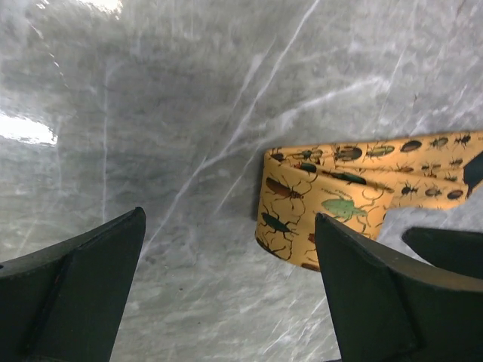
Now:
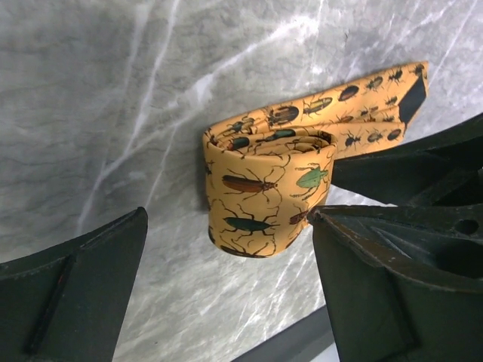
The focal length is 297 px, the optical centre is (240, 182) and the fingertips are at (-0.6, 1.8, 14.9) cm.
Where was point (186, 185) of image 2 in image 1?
[256, 191]
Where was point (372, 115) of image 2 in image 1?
[433, 172]
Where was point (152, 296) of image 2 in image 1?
[207, 278]
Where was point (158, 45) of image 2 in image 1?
[262, 82]
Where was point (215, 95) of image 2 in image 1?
[295, 125]
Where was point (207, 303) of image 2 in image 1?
[248, 303]
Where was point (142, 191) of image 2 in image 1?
[224, 187]
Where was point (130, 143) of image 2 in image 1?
[226, 148]
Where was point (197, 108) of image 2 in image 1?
[279, 132]
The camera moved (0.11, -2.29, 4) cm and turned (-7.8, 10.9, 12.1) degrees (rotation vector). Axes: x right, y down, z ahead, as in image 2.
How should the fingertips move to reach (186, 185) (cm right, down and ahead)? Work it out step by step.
Same point in image 1: (256, 191)
Lens distortion: small
Without the rotation = (256, 191) rotated by (7.8, -10.9, -12.1) degrees = (197, 153)
Disparity in y = 153 - 185 = -32 px
Pixels from centre = 153 - 182 = -29 px
Depth = (focal length · move down - pixels from centre · move ahead) / disparity = (297 · (-2.29) - (-29) · 4) / (-32) = (-680.13 - (-116)) / (-32) = -564.13 / (-32) = 17.6 cm
Right of the camera = (x - centre x) · depth / focal length = (186 - 240) · 17.6 / 297 = -3.2 cm
Down from the camera = (y - centre y) · depth / focal length = (185 - 182) · 17.6 / 297 = 0.2 cm
Offset = (right, down, depth) - fingertips = (-3.2, 0.2, 17.6) - (-0.6, 1.8, 14.9) = (-2.6, -1.6, 2.7) cm
Is that point where the fingertips would close? no
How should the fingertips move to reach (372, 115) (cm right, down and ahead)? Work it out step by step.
Same point in image 1: (433, 172)
Lens distortion: small, but the point shifts too little to triangulate reliably
Estimated depth ≈ 26.4 cm
Right of the camera ≈ 11.9 cm
Down from the camera ≈ -6.0 cm
Offset = (right, down, depth) - fingertips = (11.9, -6.0, 26.4) - (-0.6, 1.8, 14.9) = (12.5, -7.8, 11.5) cm
Is that point where the fingertips would close? no
